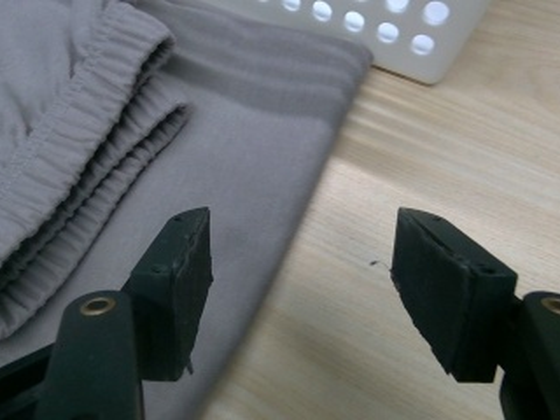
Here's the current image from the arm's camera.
What's the depth to pixel x=364, y=105 (millimetres)? Reply in plain English.
Maybe 172 millimetres.
What's the depth to pixel x=240, y=301 (millimetres)? Reply in plain English.
Maybe 135 millimetres.
What's the depth to pixel x=448, y=125 (millimetres)? Reply in plain English.
Maybe 167 millimetres.
What's the depth to pixel x=105, y=258 (millimetres)? Reply in plain English.
Maybe 141 millimetres.
What's the depth to pixel x=37, y=308 (millimetres)? Reply in plain English.
Maybe 130 millimetres.
What's the depth to pixel x=172, y=97 (millimetres)? Reply in plain English.
Maybe 154 millimetres.
